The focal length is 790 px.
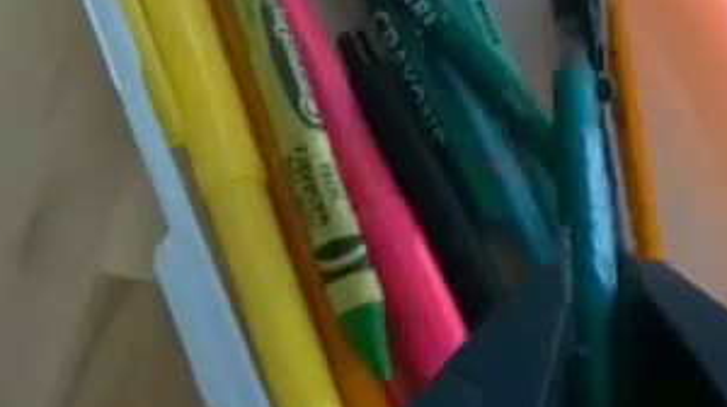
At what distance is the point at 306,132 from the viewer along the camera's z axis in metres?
0.144

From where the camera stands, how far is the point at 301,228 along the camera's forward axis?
14.4 centimetres

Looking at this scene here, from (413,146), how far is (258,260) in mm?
35

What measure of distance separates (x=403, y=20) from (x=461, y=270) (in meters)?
0.053

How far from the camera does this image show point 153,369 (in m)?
0.140

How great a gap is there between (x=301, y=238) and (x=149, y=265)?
26mm

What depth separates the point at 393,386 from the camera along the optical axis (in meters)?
0.136

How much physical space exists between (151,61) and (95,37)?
1.7 centimetres

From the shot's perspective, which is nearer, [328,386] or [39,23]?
[328,386]

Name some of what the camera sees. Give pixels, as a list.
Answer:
- dark green pen (580,158)

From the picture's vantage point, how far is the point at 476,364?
0.074m

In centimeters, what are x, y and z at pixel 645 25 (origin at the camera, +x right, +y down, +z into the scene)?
(6.9, -4.4, 18.2)

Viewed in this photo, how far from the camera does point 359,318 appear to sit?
136 millimetres

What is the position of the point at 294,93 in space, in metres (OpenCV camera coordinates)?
(-0.012, -0.020, 0.146)

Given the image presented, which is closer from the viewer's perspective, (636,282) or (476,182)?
(636,282)

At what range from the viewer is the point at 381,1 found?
162 mm

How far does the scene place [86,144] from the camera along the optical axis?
0.492ft

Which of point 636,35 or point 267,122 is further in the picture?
point 636,35
